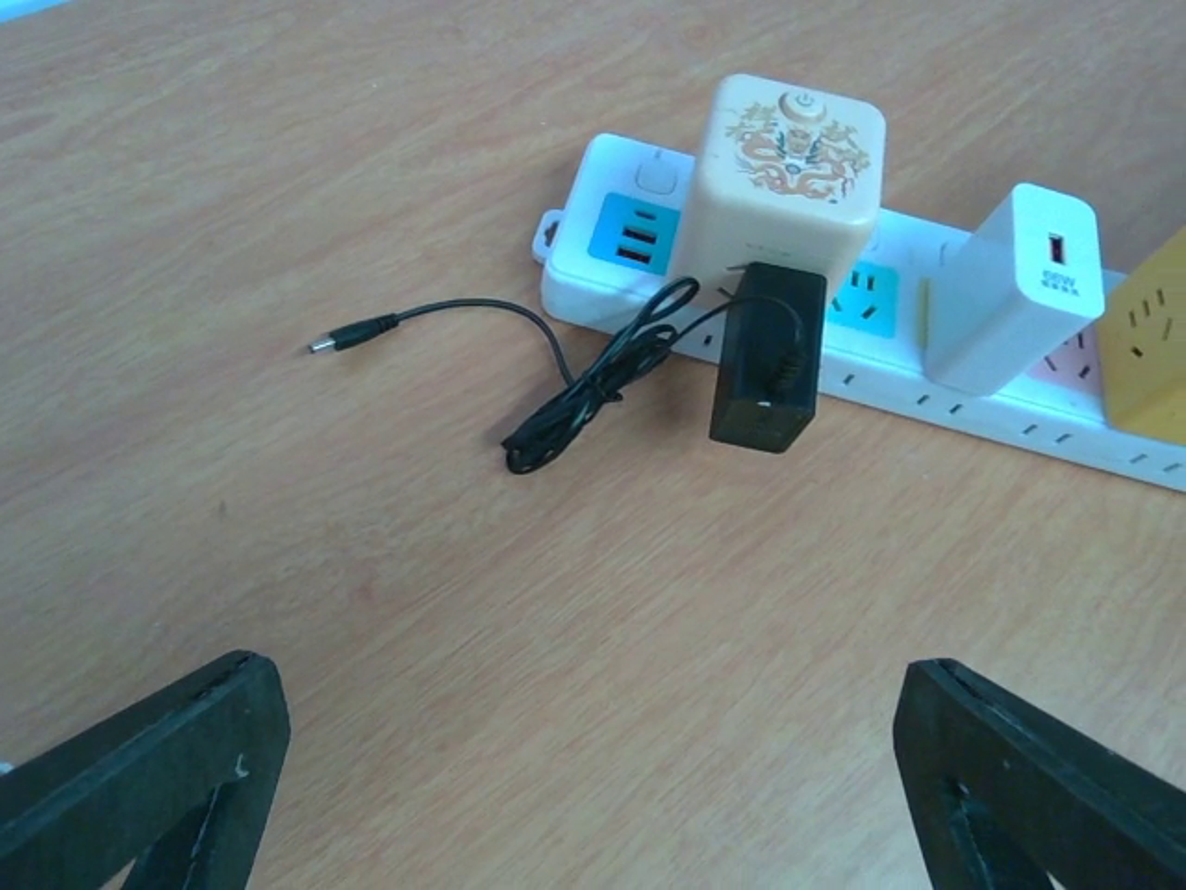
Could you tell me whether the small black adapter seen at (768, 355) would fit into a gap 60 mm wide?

Yes.

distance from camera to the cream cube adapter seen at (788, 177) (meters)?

0.214 m.

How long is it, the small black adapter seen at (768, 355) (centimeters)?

5.7 cm.

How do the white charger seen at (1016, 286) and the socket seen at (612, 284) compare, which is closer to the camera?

The white charger.

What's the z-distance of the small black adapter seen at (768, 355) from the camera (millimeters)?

215 mm.

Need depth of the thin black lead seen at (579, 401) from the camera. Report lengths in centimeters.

25.0 cm.

